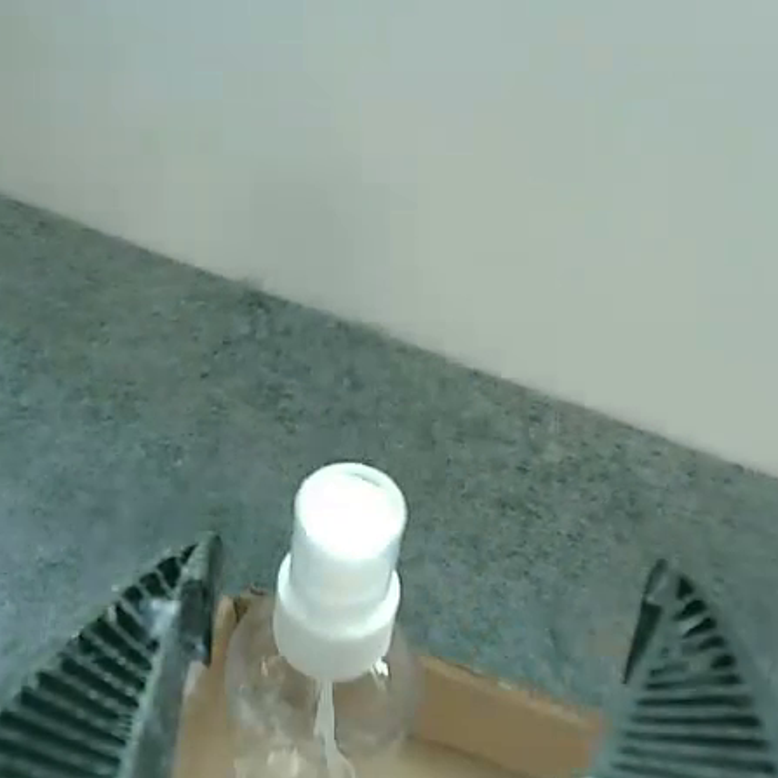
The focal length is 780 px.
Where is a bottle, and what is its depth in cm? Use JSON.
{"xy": [322, 676], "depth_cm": 14.6}
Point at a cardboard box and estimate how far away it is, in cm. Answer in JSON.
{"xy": [489, 752], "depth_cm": 22.9}
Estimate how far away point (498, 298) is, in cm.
33.3
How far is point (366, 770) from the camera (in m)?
0.170
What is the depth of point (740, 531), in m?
0.304
